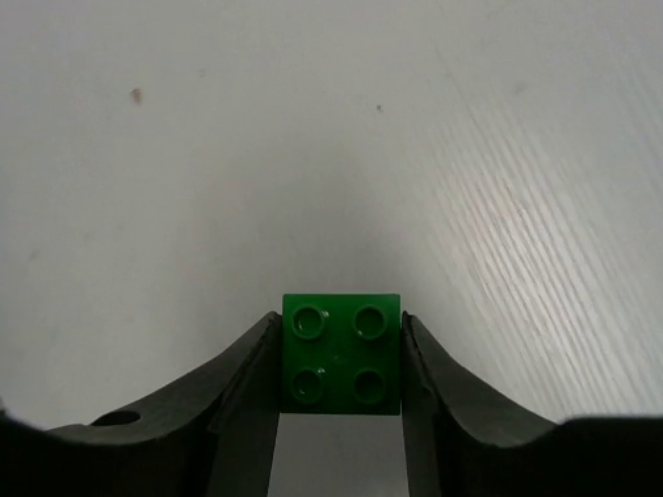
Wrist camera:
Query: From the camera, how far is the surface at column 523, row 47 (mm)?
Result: 192 millimeters.
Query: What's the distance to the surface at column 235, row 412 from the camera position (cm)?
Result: 8.8 centimeters.
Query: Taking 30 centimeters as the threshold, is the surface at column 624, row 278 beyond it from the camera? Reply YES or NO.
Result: NO.
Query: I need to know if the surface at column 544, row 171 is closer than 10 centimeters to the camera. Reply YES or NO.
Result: NO.
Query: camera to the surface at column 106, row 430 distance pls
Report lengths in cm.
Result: 6.8 centimeters.
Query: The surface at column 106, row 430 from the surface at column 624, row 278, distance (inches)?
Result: 6.8 inches.
